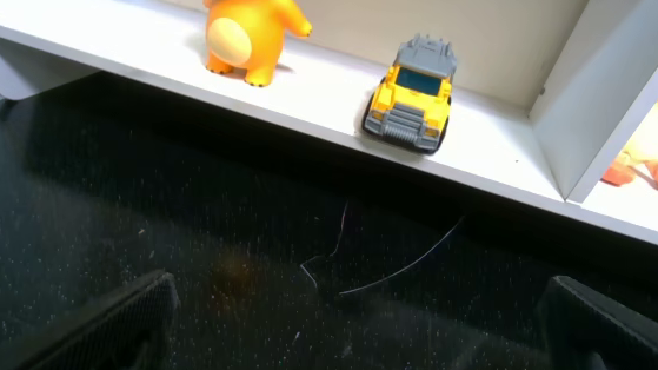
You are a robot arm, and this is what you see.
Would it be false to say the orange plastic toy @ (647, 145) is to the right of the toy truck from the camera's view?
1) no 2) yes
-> 1
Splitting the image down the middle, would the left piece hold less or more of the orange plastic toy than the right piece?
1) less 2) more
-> 1
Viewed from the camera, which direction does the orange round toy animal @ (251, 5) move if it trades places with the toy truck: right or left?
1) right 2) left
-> 1
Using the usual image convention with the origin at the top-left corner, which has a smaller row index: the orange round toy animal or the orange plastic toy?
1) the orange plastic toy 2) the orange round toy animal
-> 2
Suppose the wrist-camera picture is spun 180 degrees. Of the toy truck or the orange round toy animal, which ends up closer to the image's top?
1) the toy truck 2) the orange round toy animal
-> 1
